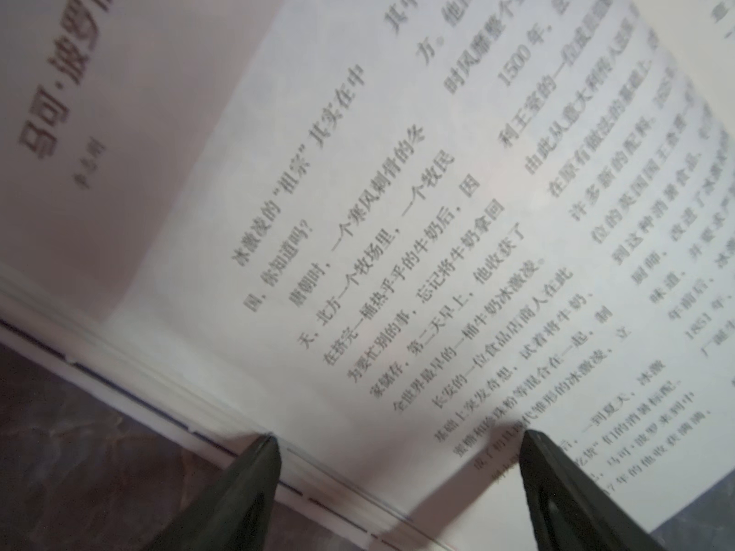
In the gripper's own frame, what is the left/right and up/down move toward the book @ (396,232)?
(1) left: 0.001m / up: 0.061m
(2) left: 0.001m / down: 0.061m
(1)
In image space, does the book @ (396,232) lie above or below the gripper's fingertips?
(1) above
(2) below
(1)
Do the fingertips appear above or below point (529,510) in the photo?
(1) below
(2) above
(2)
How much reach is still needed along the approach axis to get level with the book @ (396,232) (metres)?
0.013m
